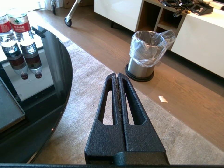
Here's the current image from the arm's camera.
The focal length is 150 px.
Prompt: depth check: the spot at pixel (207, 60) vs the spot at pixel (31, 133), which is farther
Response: The spot at pixel (207, 60).

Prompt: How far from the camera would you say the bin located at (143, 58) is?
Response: Approx. 99.0 centimetres.

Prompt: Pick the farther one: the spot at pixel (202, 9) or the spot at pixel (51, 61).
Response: The spot at pixel (202, 9).

